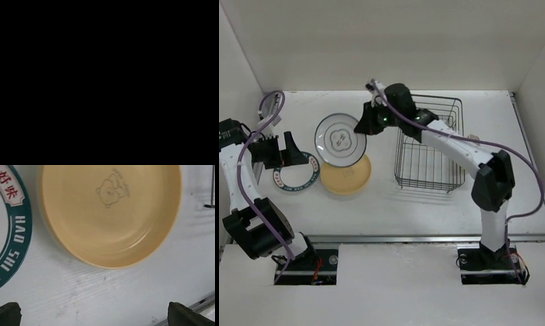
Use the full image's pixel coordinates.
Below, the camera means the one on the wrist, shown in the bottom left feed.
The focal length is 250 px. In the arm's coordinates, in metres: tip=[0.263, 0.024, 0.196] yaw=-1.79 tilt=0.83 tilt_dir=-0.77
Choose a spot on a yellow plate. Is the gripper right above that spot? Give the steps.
Yellow plate: pixel (109, 192)
Where the gripper would land: (21, 266)
Error right in the image ~ 0.116 m
Error up in the image ~ 0.092 m
Image right, in the arm's axes = (cos(yaw), sin(yaw)) = (cos(-1.79), sin(-1.79)) = (-0.217, -0.976)
Image up, in the arm's axes = (-sin(yaw), cos(yaw)) = (0.976, -0.217)
Move = error right * image right + error up * image up = 0.116 * (-0.217, -0.976) + 0.092 * (0.976, -0.217) = (0.065, -0.133) m
Target = tip + move = (0.263, 0.024) + (0.065, -0.133) = (0.328, -0.109) m
Length of the move = sqrt(0.065**2 + (-0.133)**2) = 0.148 m
Lined up (within 0.02 m)? 0.148 >= 0.02, so no
